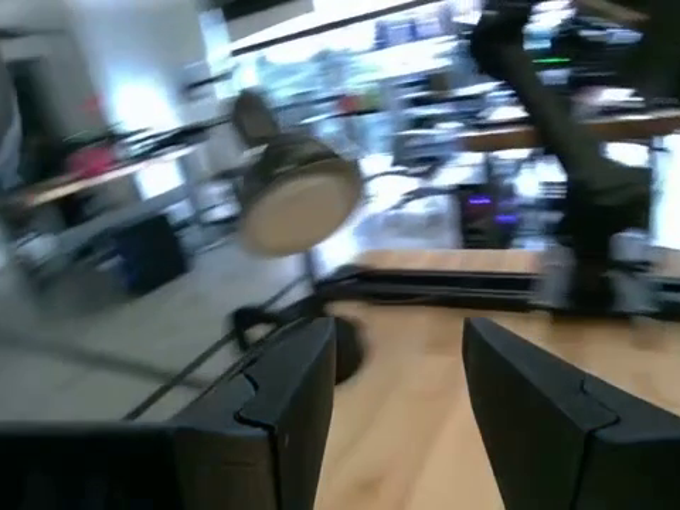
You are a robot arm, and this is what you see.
**Find the depth of the point at x=251, y=346. (Unit: m) Just the number.**
0.60

**Is the point at x=357, y=128 more than 7m from where the picture was taken?**
no

**For this image, determine the depth of the point at x=536, y=335. (Unit: m) Just the number.**
0.51

**Depth estimate for the point at x=159, y=119, please. (Unit: m) Just the number.**
4.11

**Say which is nearer to the lens: the point at x=142, y=191 or the point at x=561, y=432.**
point at x=561, y=432

